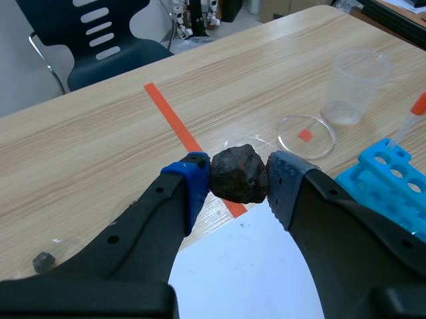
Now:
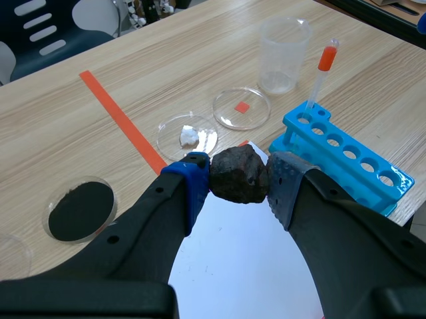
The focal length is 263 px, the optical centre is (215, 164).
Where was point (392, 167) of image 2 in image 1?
out of view
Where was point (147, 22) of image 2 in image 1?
[193, 33]
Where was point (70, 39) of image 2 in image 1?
[124, 46]
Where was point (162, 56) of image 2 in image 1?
[224, 74]
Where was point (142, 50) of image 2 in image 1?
[204, 67]
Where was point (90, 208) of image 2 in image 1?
hidden
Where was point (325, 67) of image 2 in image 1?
[419, 111]
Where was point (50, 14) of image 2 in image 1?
[110, 23]
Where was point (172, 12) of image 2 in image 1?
[218, 25]
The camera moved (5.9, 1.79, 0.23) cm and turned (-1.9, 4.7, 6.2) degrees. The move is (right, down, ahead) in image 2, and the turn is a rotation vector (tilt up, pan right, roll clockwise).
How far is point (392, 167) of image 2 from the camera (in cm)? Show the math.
Same point in image 1: out of view, so can't triangulate
Estimated depth ≈ 26.9 cm
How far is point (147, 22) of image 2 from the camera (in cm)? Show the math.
Same point in image 1: (193, 33)
Lens distortion: small
Without the rotation = (193, 33) rotated by (1.9, -4.7, -6.2) degrees = (156, 25)
Shift in x = 156 - 147 = 9 px, too small to triangulate
Estimated depth ≈ 182.8 cm
